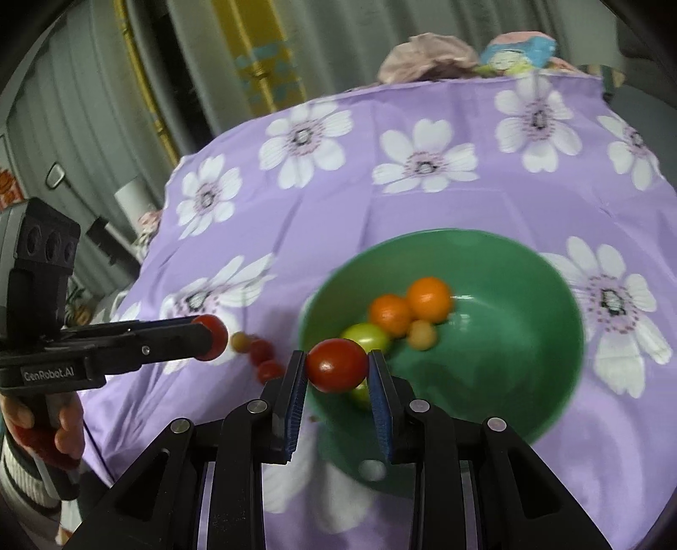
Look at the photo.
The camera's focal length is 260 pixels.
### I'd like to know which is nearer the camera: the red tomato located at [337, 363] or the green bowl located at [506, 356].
red tomato

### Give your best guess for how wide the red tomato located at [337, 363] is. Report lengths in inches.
1.1

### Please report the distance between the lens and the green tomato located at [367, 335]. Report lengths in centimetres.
21.5

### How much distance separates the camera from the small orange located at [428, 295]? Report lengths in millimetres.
224

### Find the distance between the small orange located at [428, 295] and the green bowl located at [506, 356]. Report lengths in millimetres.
92

